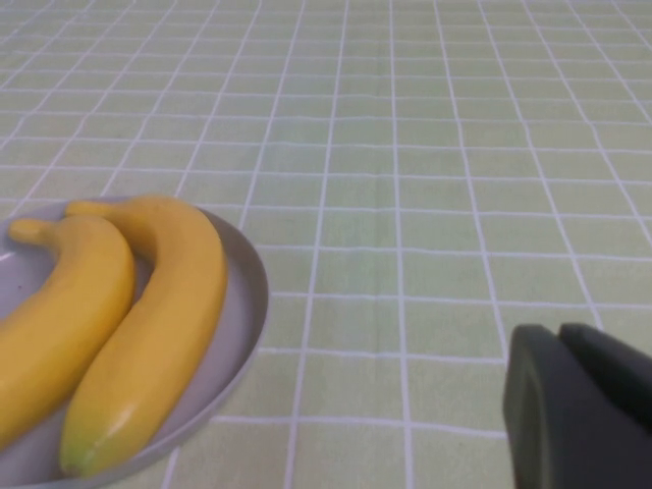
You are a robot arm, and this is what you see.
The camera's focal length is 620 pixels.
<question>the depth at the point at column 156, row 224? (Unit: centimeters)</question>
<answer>32.5</answer>
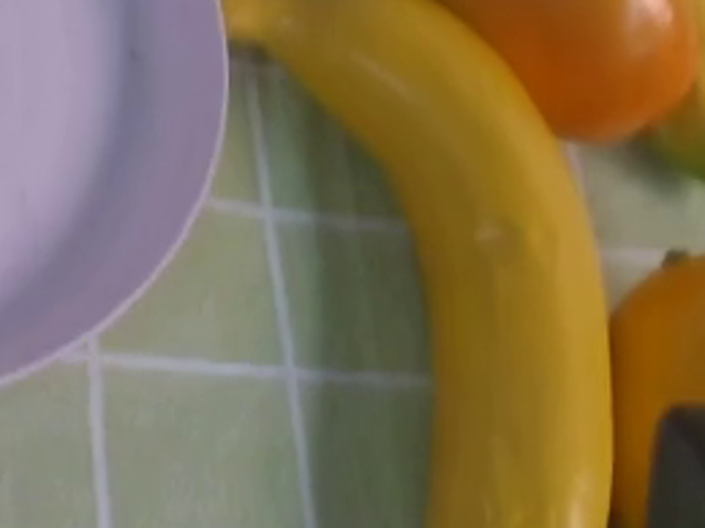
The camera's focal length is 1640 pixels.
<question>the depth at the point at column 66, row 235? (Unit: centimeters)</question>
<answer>34.7</answer>
